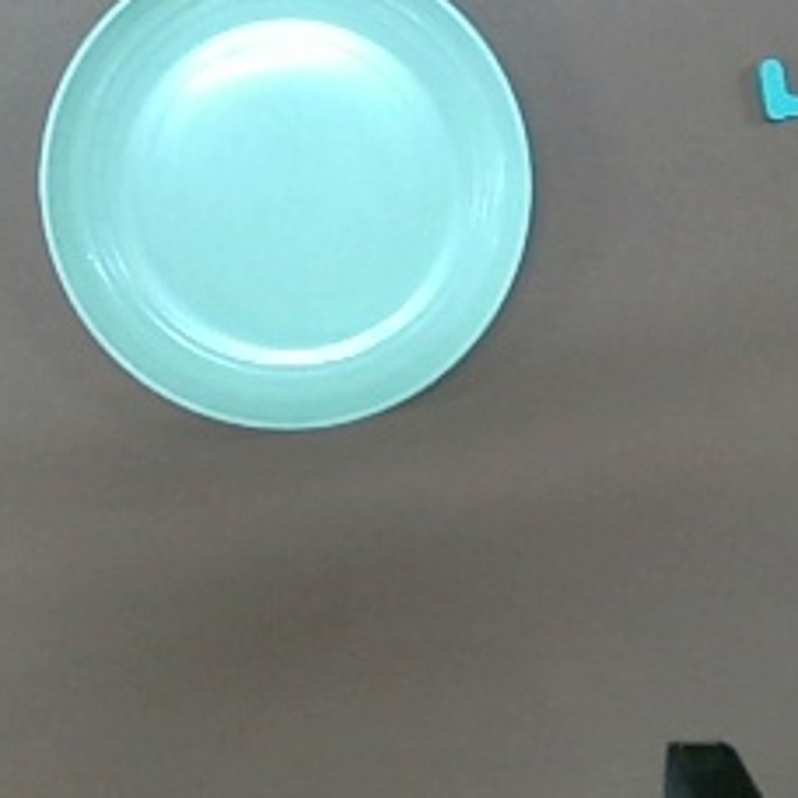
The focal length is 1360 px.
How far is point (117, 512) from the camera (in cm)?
58.8
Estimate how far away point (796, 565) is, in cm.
59.2
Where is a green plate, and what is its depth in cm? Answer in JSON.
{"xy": [285, 159], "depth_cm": 56.2}
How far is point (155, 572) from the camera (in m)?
0.591
